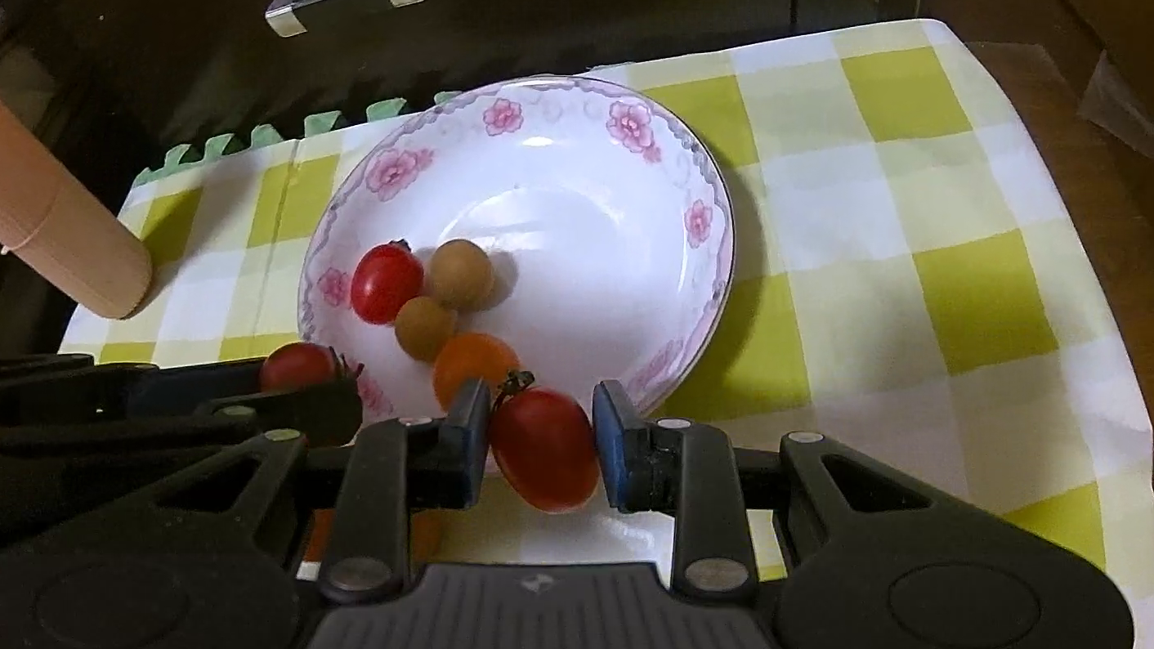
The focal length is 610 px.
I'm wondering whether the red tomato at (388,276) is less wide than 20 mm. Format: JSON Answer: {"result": false}
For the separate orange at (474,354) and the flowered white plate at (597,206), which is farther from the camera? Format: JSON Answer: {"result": "flowered white plate"}
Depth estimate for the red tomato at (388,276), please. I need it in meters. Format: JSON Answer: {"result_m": 0.247}
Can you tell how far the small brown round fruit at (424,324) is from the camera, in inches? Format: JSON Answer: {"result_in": 9.3}
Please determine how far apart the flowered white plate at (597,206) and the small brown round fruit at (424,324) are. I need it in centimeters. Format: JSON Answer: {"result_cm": 9.1}
